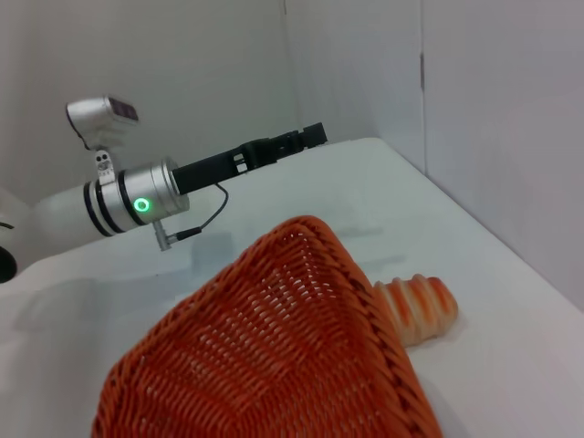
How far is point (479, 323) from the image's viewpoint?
479 millimetres

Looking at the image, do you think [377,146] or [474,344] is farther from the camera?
[377,146]

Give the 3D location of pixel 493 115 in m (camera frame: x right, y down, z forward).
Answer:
(0.190, -0.102, 0.542)

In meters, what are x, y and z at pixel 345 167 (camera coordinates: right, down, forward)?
(0.068, -0.076, 0.796)

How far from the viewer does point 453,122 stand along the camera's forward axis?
624 millimetres

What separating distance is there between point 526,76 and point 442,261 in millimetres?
193

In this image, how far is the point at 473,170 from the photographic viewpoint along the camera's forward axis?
1.993ft

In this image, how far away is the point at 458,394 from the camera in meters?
0.42

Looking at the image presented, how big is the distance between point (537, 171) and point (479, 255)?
4.27 inches

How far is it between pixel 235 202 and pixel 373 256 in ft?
0.80

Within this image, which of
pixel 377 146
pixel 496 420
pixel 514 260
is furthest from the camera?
pixel 377 146

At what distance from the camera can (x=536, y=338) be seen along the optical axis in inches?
17.85

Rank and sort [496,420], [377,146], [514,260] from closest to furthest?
[496,420], [514,260], [377,146]

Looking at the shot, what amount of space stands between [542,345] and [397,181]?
0.33 meters

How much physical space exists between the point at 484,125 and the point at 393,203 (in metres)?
0.16

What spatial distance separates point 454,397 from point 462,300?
0.11m

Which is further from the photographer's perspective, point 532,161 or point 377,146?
point 377,146

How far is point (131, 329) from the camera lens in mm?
554

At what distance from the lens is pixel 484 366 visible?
1.434 ft

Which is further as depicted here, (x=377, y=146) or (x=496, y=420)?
(x=377, y=146)

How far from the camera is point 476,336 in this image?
0.47 metres

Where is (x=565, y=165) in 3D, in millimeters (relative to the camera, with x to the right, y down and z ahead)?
(218, -45, 456)

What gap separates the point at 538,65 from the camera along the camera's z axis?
45.7 cm
